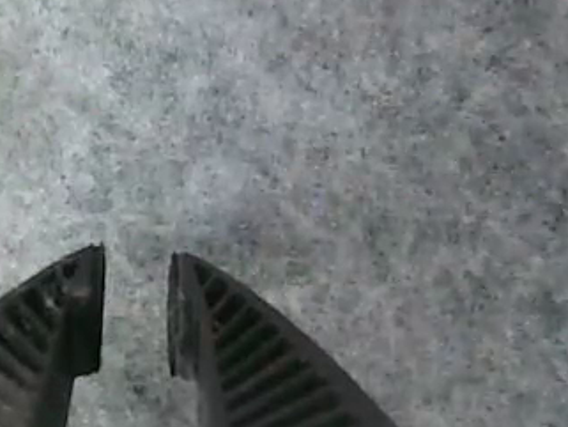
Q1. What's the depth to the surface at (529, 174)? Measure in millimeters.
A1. 159 millimeters

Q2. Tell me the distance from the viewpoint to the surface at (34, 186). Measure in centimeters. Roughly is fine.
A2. 14 centimeters

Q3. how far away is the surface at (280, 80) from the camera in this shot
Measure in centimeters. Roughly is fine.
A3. 15 centimeters

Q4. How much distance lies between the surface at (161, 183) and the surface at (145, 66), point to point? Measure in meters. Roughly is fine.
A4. 0.02 meters

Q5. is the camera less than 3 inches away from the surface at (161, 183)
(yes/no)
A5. no

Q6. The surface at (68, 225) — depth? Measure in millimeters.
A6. 139 millimeters

